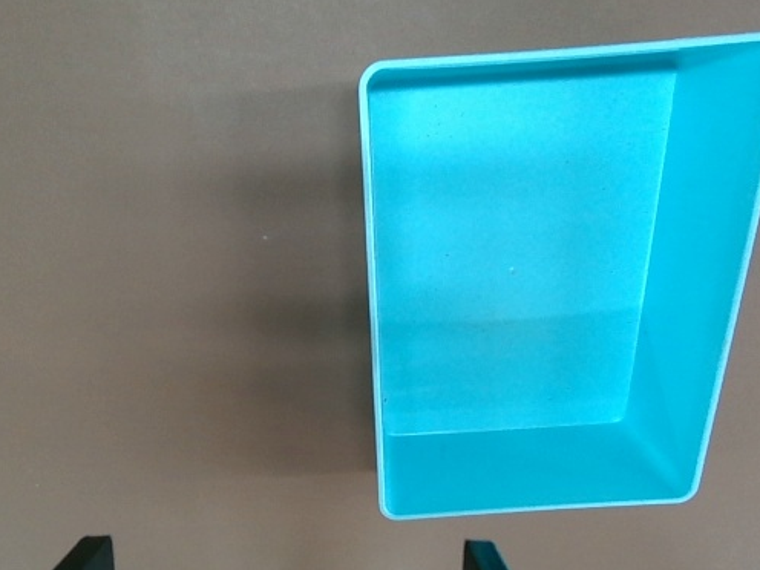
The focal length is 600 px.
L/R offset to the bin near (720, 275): Right by 0.269 m.
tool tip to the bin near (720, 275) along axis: 0.232 m.
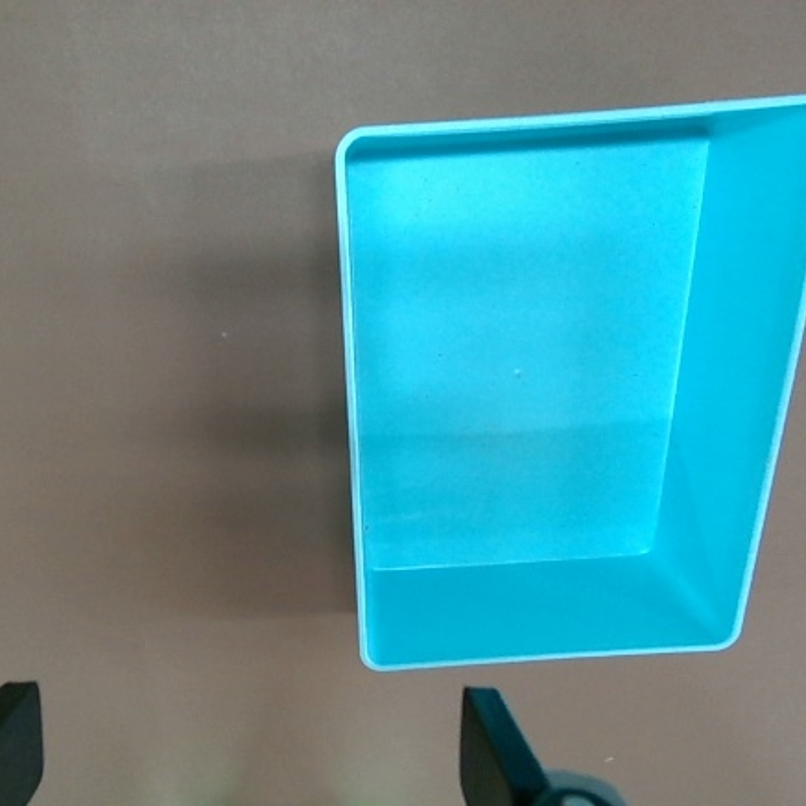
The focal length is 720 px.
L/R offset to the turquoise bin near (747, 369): Right by 0.268 m.
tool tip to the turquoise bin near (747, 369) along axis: 0.251 m.
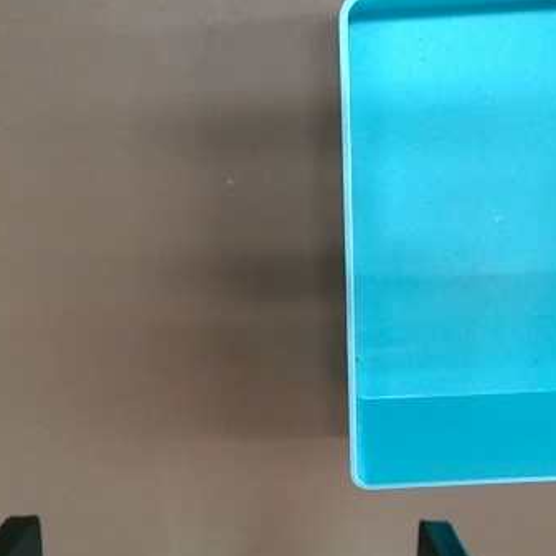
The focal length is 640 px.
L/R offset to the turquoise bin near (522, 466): Right by 0.187 m.
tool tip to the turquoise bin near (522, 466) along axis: 0.279 m.
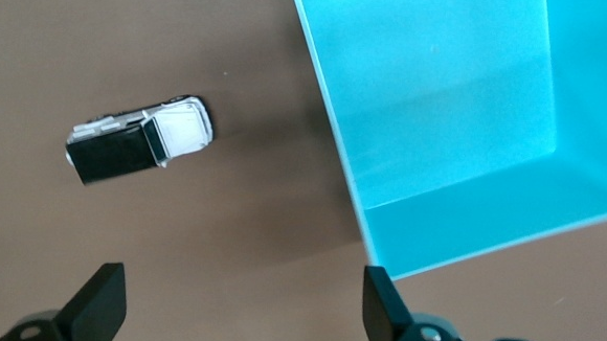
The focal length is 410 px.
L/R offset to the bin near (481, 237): Right by 0.196 m.
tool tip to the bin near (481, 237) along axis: 0.184 m.
